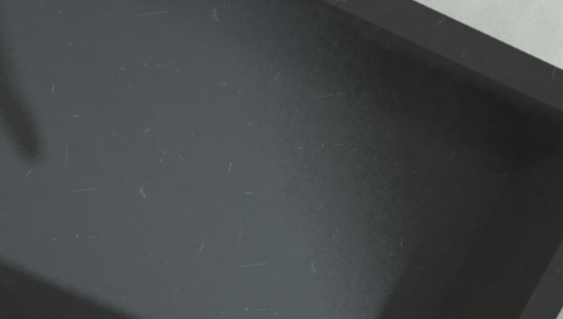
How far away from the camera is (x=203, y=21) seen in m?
0.175

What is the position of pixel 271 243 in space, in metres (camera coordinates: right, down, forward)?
(-0.003, 0.025, 0.185)

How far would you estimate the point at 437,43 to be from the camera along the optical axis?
5.17 inches

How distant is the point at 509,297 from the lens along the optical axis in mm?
149

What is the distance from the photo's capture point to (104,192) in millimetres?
183

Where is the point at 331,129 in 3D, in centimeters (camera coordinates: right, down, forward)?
(1.4, -0.8, 17.9)

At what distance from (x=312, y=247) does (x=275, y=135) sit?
0.035 m

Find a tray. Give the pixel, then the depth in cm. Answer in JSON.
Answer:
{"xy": [208, 181], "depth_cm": 18.2}

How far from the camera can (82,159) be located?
0.182m

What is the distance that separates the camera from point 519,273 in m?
0.149

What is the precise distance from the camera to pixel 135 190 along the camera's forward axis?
183 millimetres

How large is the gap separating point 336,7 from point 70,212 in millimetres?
102

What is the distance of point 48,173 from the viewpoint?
0.183 m

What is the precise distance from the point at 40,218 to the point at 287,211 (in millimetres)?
73

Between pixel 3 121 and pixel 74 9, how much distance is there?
0.127 ft
